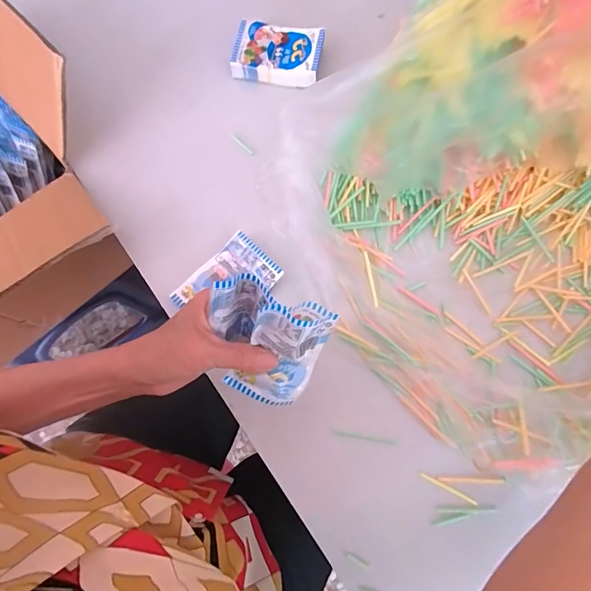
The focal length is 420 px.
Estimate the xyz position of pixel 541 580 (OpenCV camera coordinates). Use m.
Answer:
(0.171, 0.199, 0.290)

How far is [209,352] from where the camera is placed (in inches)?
12.31

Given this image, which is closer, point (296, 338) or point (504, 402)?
point (296, 338)

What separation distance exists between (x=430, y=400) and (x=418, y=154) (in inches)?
10.54

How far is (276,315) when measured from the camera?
286 mm

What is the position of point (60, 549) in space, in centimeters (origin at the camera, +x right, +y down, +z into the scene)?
(-12.7, 13.7, 22.4)

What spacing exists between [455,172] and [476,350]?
18.6cm

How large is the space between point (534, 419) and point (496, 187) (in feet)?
0.80

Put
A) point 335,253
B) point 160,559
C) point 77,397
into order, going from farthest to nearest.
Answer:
1. point 335,253
2. point 77,397
3. point 160,559

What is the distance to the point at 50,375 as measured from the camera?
32.3 cm

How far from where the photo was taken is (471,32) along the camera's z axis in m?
0.42

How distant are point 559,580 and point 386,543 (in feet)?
0.46

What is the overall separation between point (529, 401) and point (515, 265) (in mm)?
143

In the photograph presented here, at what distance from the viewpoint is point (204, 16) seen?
3.326ft

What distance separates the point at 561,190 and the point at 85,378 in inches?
19.86

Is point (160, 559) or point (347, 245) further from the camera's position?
point (347, 245)

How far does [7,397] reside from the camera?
322 millimetres

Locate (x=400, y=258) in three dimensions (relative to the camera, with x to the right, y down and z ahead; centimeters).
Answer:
(11.5, -4.0, 45.5)

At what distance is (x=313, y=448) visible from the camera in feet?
1.36

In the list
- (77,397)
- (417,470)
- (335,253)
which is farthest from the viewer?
(335,253)

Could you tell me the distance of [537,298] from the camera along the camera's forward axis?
0.44 meters

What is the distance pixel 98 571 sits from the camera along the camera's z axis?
0.751 feet

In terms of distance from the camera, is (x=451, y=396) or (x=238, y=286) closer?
(x=238, y=286)
